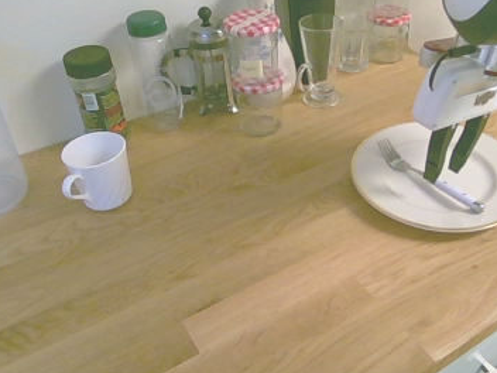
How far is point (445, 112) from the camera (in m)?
0.64
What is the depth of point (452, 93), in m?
0.63
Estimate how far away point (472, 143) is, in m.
0.75
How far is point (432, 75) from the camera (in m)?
0.61
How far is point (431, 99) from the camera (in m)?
0.63
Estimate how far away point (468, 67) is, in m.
0.63
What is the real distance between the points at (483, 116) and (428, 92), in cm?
13.7
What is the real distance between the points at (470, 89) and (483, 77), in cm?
2.0
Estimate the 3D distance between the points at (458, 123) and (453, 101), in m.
0.06
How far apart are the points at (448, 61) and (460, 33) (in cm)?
9.5
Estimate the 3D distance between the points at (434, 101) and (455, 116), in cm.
5.3
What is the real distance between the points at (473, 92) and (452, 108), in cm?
3.8
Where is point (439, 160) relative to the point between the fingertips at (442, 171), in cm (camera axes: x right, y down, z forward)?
-1.4, -1.5, -4.2
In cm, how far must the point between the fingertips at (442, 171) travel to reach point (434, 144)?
6.1
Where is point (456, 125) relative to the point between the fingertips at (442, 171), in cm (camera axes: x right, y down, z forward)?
0.1, -5.9, -6.9
